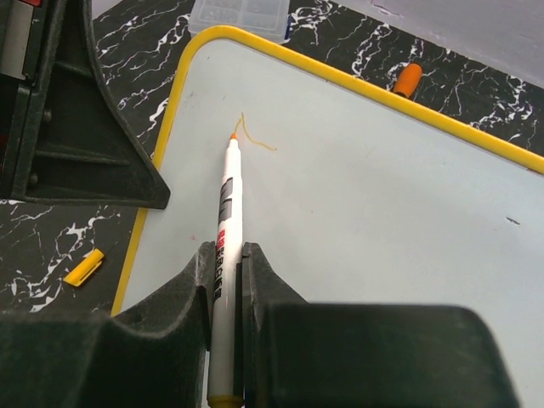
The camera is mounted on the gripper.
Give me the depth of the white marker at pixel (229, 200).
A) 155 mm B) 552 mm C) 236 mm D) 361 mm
A
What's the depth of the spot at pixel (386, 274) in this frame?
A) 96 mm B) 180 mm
B
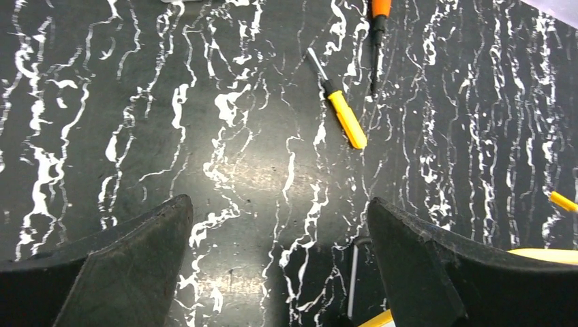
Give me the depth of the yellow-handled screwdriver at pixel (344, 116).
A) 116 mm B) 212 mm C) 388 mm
C
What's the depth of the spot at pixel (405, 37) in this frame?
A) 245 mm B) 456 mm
B
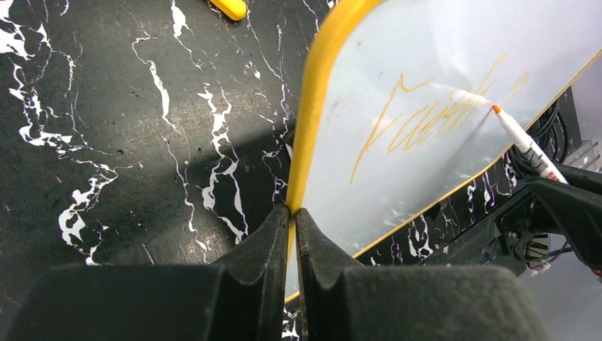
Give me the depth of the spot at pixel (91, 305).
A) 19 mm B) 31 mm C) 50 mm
B
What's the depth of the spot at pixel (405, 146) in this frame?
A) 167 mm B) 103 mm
A
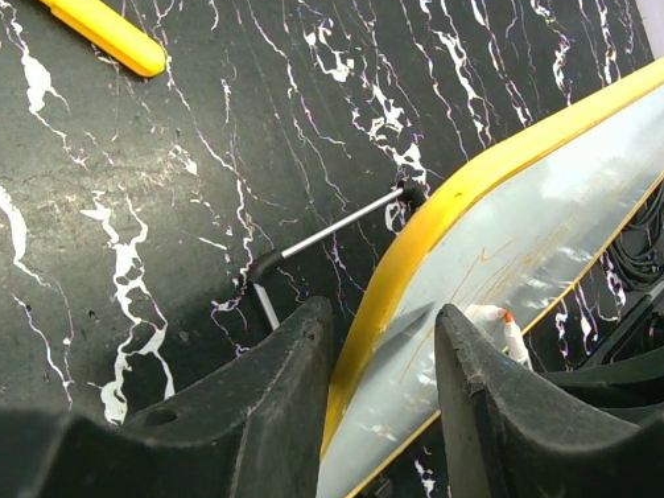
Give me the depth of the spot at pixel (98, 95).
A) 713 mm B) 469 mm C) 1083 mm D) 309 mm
D
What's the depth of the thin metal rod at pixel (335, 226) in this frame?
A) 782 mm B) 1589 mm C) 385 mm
C
